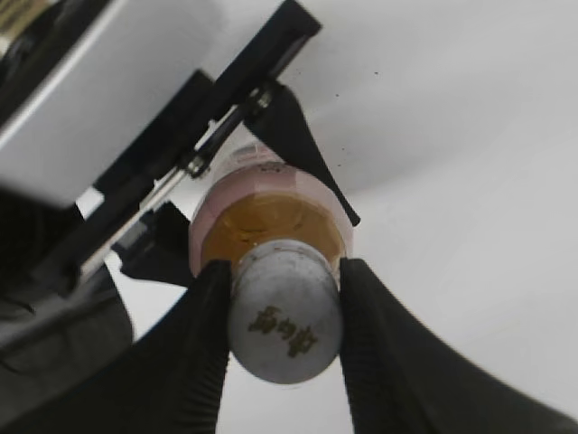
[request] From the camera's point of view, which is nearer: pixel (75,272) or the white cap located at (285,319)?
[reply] The white cap located at (285,319).
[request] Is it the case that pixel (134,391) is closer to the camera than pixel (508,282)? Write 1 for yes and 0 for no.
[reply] 1
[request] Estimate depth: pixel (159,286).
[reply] 0.327 m.
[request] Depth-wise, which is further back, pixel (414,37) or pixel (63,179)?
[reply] Pixel (414,37).
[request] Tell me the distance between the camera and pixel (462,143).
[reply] 0.324 m.
